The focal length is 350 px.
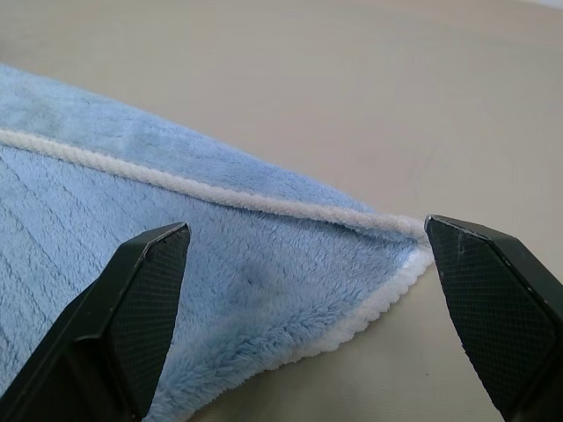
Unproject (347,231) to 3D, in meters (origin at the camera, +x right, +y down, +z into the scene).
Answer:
(0.032, 0.009, 0.158)

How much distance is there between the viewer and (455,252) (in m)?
0.087

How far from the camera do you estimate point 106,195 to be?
0.569 feet

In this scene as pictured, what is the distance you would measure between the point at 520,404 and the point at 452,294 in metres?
0.028

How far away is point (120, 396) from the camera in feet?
0.209

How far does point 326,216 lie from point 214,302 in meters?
0.062

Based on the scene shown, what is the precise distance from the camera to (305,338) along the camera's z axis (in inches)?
4.80

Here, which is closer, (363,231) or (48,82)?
(363,231)

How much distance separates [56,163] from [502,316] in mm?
207

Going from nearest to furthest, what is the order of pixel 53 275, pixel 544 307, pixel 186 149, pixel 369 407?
pixel 544 307 < pixel 369 407 < pixel 53 275 < pixel 186 149

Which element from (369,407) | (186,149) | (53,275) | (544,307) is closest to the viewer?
(544,307)

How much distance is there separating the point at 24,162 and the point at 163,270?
153mm

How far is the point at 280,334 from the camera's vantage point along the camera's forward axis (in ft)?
0.390

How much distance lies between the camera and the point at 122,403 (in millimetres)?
65

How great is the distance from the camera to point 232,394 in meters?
0.110

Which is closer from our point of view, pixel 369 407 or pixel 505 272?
pixel 505 272

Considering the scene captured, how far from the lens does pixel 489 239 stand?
7.5 centimetres

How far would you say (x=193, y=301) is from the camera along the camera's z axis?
0.437ft

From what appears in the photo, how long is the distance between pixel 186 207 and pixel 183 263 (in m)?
0.076

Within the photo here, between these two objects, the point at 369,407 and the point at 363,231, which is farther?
the point at 363,231

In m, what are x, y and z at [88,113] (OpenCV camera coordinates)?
(-0.114, -0.059, 0.207)

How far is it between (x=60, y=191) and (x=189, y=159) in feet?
0.216

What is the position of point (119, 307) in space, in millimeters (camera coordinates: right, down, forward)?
(-28, 17, 61)
